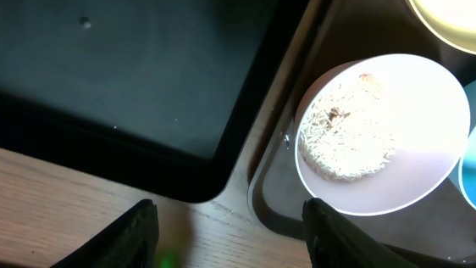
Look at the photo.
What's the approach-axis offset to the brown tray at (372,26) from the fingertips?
around 14.5 centimeters
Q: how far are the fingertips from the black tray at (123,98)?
around 15.5 centimeters
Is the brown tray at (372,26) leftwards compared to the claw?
nope
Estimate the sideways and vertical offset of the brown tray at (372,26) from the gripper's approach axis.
11.0 centimeters to the right, 4.2 centimeters up
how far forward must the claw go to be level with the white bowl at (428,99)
around 11.8 centimeters
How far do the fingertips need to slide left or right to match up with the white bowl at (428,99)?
15.0 centimeters to the right
